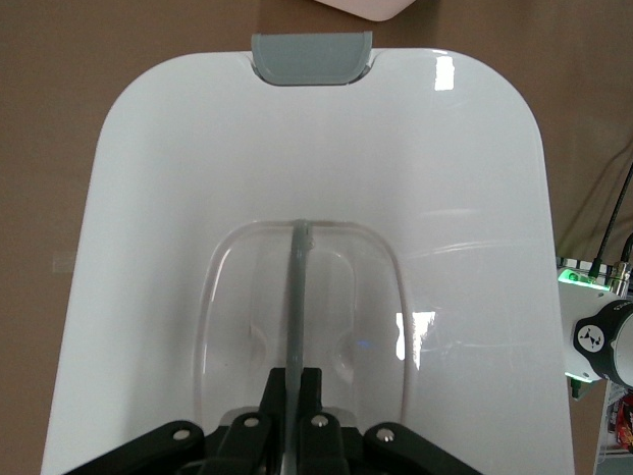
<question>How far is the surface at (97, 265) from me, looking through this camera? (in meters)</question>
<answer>0.185 meters</answer>
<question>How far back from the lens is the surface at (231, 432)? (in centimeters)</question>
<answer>11.1 centimeters</answer>
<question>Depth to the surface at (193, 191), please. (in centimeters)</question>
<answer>20.6 centimeters</answer>
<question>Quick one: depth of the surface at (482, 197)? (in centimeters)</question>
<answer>19.3 centimeters</answer>
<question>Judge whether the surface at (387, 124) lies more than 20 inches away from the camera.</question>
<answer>no</answer>
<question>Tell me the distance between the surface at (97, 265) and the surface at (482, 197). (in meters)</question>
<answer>0.188 meters</answer>
